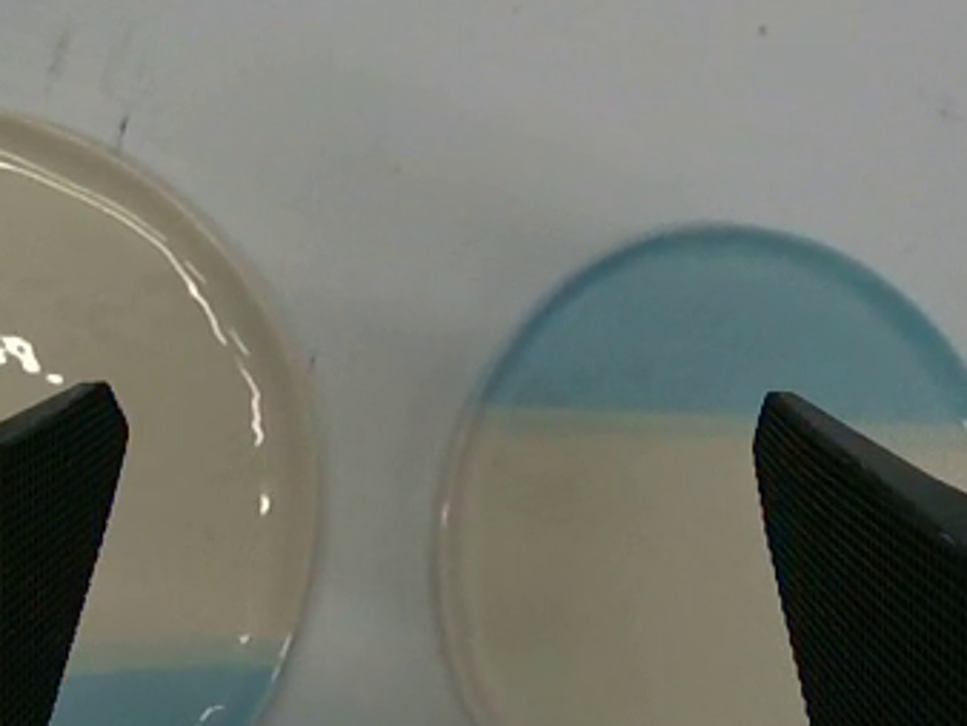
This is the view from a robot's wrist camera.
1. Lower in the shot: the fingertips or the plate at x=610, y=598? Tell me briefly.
The plate at x=610, y=598 is lower in the shot.
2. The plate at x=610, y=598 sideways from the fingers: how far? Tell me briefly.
About 4.5 centimeters right, I think.
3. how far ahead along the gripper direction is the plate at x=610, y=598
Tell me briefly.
The plate at x=610, y=598 is 5.6 centimeters ahead.
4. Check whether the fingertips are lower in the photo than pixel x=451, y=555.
No.
